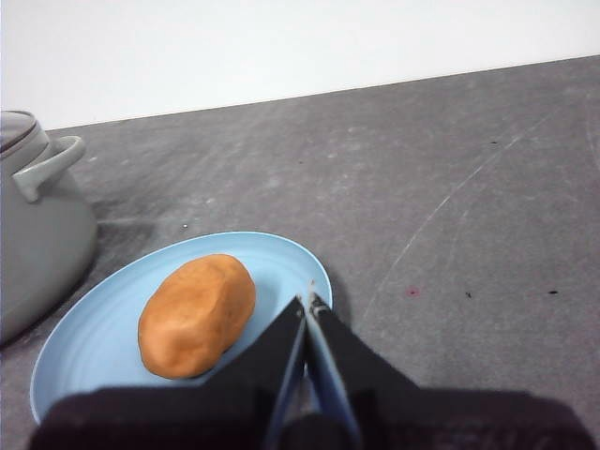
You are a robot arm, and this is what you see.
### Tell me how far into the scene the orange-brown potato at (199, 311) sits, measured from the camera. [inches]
Around 9.7 in.

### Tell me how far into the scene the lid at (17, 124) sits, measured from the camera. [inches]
Around 14.3 in.

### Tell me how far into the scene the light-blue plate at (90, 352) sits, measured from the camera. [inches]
Around 11.9 in.

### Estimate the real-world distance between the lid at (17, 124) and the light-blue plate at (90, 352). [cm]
About 21.0 cm, straight-line.

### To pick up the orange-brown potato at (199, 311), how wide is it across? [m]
I'd estimate 0.058 m.

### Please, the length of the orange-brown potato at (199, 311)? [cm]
Estimated 8.5 cm.

